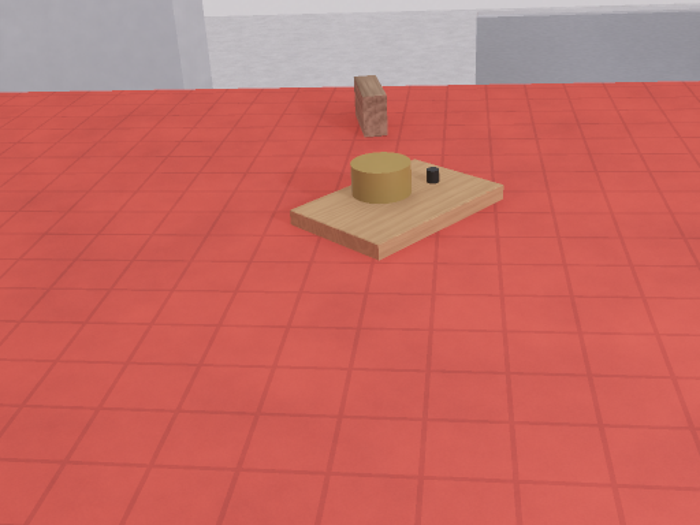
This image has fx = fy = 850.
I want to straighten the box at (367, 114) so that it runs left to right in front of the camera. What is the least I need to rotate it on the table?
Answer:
84 degrees
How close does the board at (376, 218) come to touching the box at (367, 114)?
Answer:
8.5 cm
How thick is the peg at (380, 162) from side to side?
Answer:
3.9 cm
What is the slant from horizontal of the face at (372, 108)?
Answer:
90 degrees
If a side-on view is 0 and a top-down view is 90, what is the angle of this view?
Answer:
27 degrees
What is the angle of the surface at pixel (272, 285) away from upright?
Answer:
90 degrees
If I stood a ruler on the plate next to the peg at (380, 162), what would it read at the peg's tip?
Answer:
2.1 cm
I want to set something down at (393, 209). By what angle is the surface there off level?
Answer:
1 degree
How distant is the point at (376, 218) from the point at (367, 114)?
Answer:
18.2 cm
